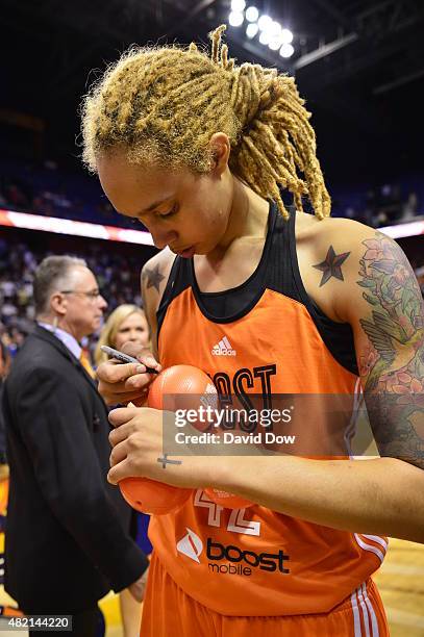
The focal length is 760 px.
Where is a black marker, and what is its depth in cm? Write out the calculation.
Position in the image: (125, 358)
Opposite edges: (100, 347), (157, 373)
Apparent size = sqrt((157 - 100)**2 + (373 - 347)**2) = 63 px
Actual size ~ 10.9 cm
Depth = focal length * actual size / apparent size = 760 * 10.9 / 63 = 131.5 cm
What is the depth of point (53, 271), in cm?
251.2
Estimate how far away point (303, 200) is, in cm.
147.2
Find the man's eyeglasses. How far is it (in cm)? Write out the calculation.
Position in the image: (88, 295)
Opposite edges: (60, 290), (100, 295)
Apparent size = sqrt((100 - 60)**2 + (295 - 290)**2) = 40 px
Actual size ~ 13.4 cm
Depth = focal length * actual size / apparent size = 760 * 13.4 / 40 = 254.6 cm
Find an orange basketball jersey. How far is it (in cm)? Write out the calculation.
Position in the image: (268, 367)
Opposite edges: (268, 614), (271, 205)
Apparent size = sqrt((271 - 268)**2 + (614 - 205)**2) = 409 px
Actual size ~ 69.0 cm
Depth = focal length * actual size / apparent size = 760 * 69.0 / 409 = 128.2 cm
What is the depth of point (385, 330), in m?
1.19
